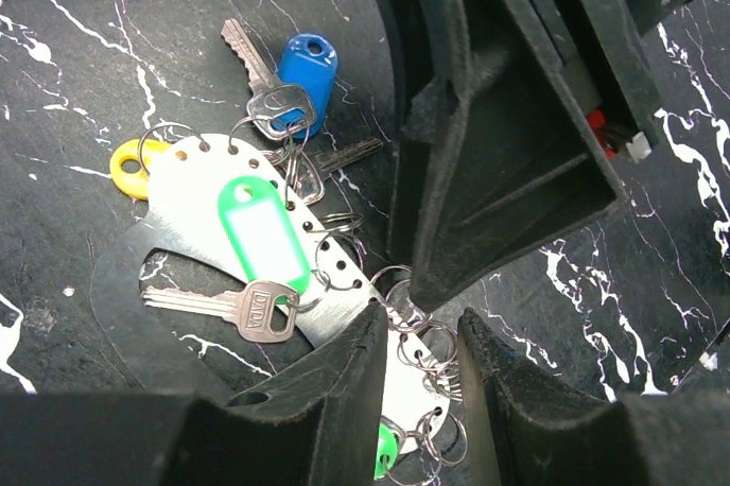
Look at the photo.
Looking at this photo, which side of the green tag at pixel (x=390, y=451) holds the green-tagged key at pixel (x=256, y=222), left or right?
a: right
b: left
b
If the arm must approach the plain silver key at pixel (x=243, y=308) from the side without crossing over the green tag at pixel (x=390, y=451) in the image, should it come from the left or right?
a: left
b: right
a
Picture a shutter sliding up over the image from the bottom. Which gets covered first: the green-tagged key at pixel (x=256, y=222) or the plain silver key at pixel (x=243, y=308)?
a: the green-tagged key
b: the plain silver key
b
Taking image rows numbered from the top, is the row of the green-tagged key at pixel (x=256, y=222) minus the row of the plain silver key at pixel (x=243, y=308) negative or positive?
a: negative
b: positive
a
